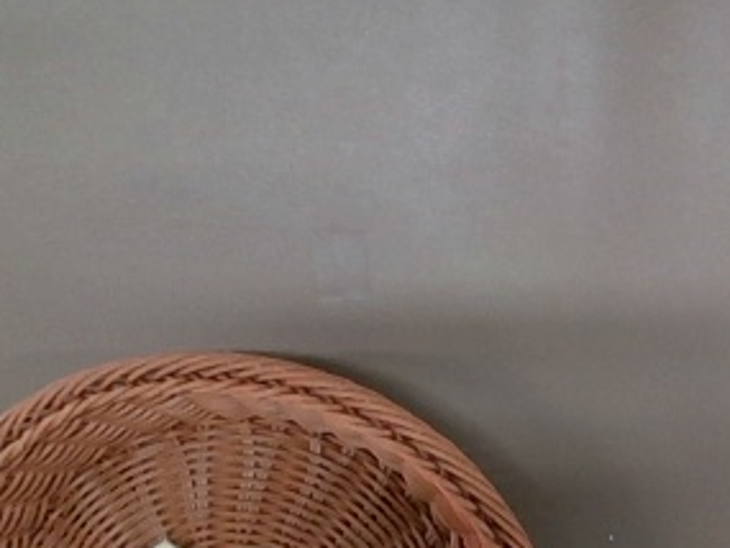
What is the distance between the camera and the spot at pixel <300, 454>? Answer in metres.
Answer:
I'd estimate 0.454 m.
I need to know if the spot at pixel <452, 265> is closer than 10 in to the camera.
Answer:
No.
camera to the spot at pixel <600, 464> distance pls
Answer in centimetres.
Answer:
About 45.0 cm.
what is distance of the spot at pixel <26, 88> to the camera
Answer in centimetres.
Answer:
Close to 47.3 cm.
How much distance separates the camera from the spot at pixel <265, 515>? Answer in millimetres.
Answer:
Close to 457 mm.
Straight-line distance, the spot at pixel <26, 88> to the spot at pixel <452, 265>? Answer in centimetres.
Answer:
Roughly 20.7 cm in a straight line.
